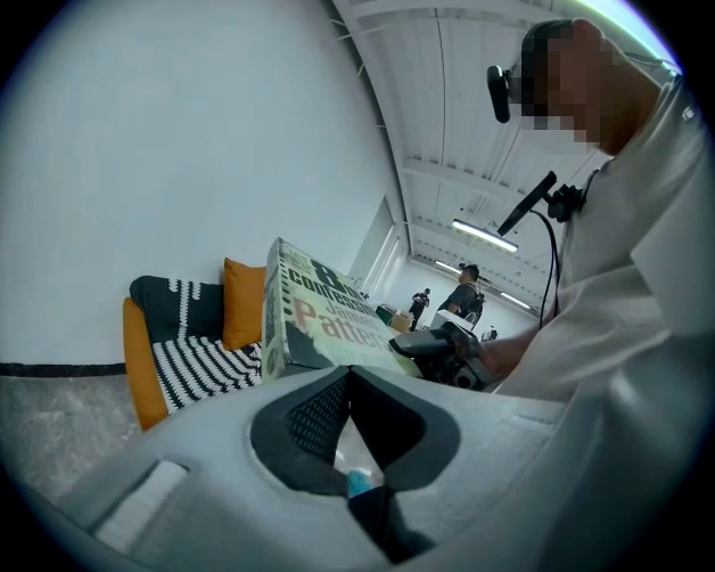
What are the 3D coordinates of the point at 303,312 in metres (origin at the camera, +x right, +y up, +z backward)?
(-0.047, -0.023, -0.143)

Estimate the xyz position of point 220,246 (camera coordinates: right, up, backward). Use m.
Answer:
(-0.532, 0.151, -0.551)

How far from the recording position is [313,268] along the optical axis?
0.862ft

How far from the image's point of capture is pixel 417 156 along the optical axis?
2111 millimetres

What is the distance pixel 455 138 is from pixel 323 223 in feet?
6.750

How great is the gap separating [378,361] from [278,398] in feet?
0.364

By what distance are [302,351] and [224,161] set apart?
0.667 meters

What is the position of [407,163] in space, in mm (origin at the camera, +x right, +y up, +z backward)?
(747, 1832, -2195)

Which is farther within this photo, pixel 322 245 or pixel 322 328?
pixel 322 245

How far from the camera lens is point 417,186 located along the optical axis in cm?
283.8

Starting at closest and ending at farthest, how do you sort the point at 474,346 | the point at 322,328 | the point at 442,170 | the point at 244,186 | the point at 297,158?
the point at 322,328 → the point at 474,346 → the point at 244,186 → the point at 297,158 → the point at 442,170

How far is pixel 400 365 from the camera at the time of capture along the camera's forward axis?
0.179 m

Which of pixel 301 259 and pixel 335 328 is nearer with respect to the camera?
pixel 335 328

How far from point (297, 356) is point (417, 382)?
71mm

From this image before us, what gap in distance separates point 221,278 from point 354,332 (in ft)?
2.348

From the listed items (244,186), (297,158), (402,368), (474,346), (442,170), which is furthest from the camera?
(442,170)

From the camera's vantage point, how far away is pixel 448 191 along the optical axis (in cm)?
258.2

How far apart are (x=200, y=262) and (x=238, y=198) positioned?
0.276 m

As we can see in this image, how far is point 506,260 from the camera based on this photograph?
3.109 meters

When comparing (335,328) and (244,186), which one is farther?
(244,186)

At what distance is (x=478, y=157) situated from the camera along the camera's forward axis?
5.321 feet

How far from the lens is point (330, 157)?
34.06 inches

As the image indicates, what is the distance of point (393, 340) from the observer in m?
0.206
